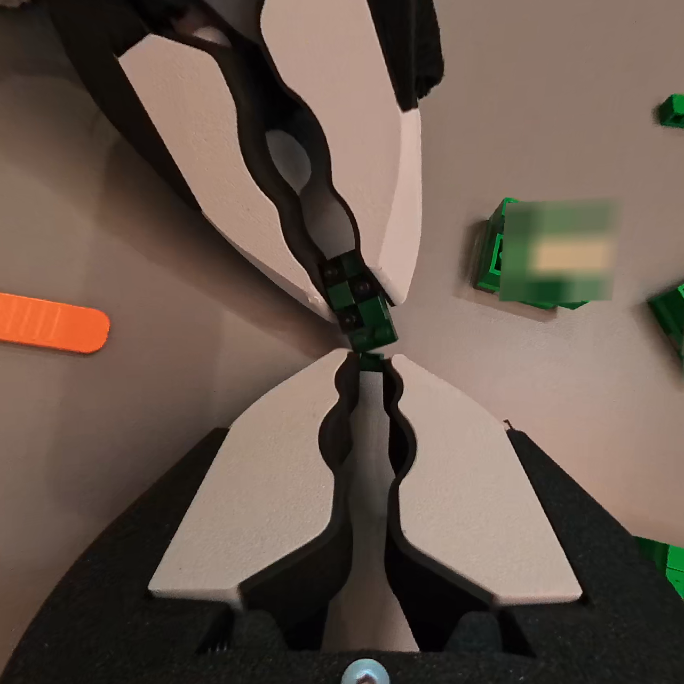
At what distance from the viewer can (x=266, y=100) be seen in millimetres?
151

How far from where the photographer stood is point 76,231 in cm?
16.7

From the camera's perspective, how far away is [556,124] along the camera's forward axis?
7.81 inches

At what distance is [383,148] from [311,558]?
10.0cm

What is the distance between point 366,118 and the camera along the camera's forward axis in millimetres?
115

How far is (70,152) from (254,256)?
89 millimetres

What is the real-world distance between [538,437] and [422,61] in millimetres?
132

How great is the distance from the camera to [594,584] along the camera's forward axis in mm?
58

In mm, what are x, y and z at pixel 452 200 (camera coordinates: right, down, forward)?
(47, -57, 184)

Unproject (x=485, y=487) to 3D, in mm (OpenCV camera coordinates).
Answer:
(27, 28, 76)

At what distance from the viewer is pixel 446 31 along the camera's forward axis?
206mm

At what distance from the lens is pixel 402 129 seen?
0.114 m

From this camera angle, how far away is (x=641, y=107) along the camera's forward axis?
0.205 m

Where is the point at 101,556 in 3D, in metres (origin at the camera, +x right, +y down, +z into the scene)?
(-0.037, 0.034, 0.067)

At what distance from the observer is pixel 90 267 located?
6.44 inches
